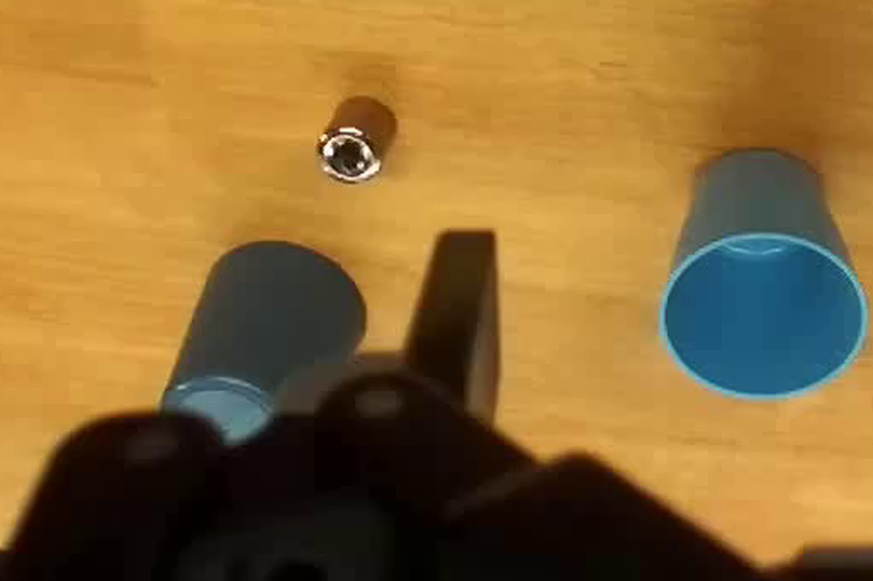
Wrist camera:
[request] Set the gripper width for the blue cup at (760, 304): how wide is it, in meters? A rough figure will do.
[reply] 0.07 meters
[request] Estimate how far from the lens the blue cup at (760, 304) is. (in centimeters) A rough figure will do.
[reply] 50 centimeters
